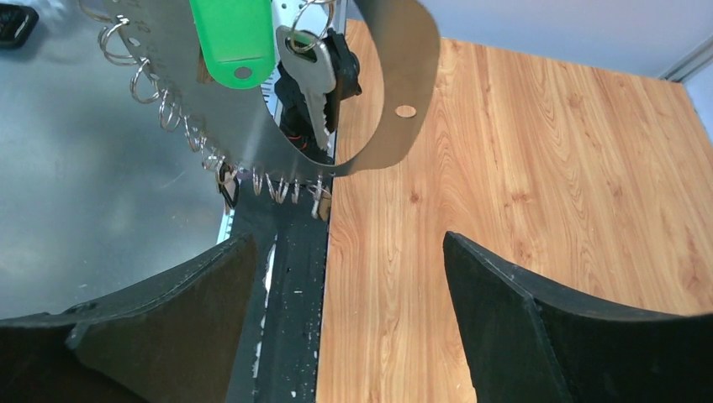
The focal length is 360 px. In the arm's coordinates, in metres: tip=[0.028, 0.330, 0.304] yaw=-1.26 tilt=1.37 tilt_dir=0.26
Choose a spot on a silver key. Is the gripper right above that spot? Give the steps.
Silver key: at (310, 71)
Going straight down, the gripper lands at: (298, 336)
Error right in the picture ~ -0.012 m (as if seen from straight overhead; perspective puts the point's pixel right of the landing spot)
Error up in the picture ~ 0.247 m
Picture right, in the arm's axes = (cos(yaw), sin(yaw)) = (cos(-1.26), sin(-1.26)) = (0.306, -0.952)
Picture up, in the arm's axes = (-sin(yaw), cos(yaw)) = (0.952, 0.306)
Move = error right * picture right + error up * picture up = -0.012 * (0.306, -0.952) + 0.247 * (0.952, 0.306) = (0.231, 0.087) m
Goal = tip + move = (0.028, 0.330) + (0.231, 0.087) = (0.259, 0.417) m
Distance to move = sqrt(0.231**2 + 0.087**2) = 0.247 m
Lined up (within 0.02 m)? 0.247 >= 0.02, so no
